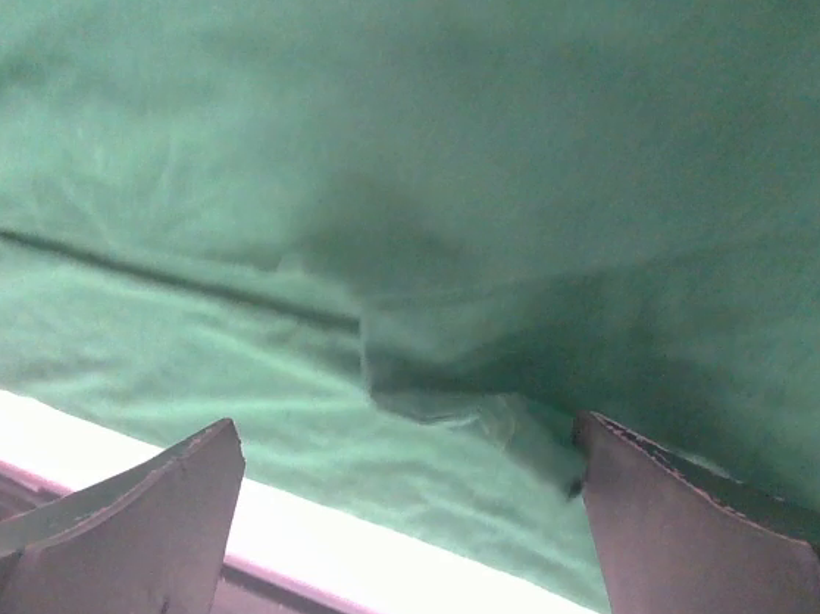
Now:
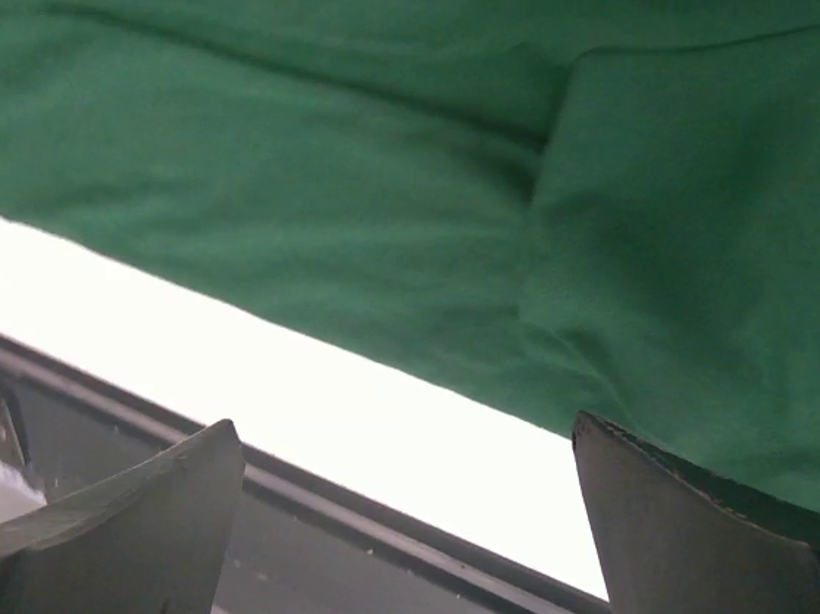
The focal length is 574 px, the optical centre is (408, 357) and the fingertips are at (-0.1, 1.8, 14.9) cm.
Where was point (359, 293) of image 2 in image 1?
[276, 448]
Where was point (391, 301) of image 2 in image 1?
[303, 455]
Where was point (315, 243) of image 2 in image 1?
[229, 410]
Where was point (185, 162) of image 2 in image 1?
[108, 346]
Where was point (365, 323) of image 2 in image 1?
[288, 471]
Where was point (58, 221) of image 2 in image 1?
[24, 390]
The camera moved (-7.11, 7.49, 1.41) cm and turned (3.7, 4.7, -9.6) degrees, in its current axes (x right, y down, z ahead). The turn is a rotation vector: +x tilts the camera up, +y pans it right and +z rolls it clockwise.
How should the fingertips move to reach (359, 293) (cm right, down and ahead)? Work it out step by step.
Same point in image 1: (276, 448)
Lens distortion: small
With the camera's turn undone = (276, 448) rotated by (-3.7, -4.7, 9.6) degrees = (207, 461)
Shift in y = 461 − 293 = 168 px
Pixels from centre = 461 − 357 = 104 px
Depth = (focal length × move down − pixels from centre × move ahead) ÷ shift = (574 × 7.49 − 104 × 1.41) ÷ 168 = (4299.26 − 146.64) ÷ 168 = 4152.62 ÷ 168 = 24.7 cm
Right of the camera = (x − centre x) × depth ÷ focal length = (359 − 408) × 24.7 ÷ 574 = -2.1 cm
Down from the camera = (y − centre y) × depth ÷ focal length = (293 − 357) × 24.7 ÷ 574 = -2.8 cm
From the fingertips = (right, down, depth) − fingertips = (-2.1, -2.8, 24.7) − (-0.1, 1.8, 14.9) = (-2.0, -4.6, 9.8) cm
Between the fingers? no
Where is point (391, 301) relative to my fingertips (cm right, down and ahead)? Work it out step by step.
Same point in image 1: (303, 455)
Lens distortion: small
With the camera's turn undone = (303, 455) rotated by (-3.7, -4.7, 9.6) degrees = (233, 472)
Shift in y = 472 − 301 = 171 px
Pixels from centre = 472 − 357 = 115 px
Depth = (focal length × move down − pixels from centre × move ahead) ÷ shift = (574 × 7.49 − 115 × 1.41) ÷ 171 = (4299.26 − 162.15) ÷ 171 = 4137.11 ÷ 171 = 24.2 cm
Right of the camera = (x − centre x) × depth ÷ focal length = (391 − 408) × 24.2 ÷ 574 = -0.7 cm
Down from the camera = (y − centre y) × depth ÷ focal length = (301 − 357) × 24.2 ÷ 574 = -2.4 cm
From the fingertips = (right, down, depth) − fingertips = (-0.7, -2.4, 24.2) − (-0.1, 1.8, 14.9) = (-0.6, -4.2, 9.3) cm
Between the fingers? no
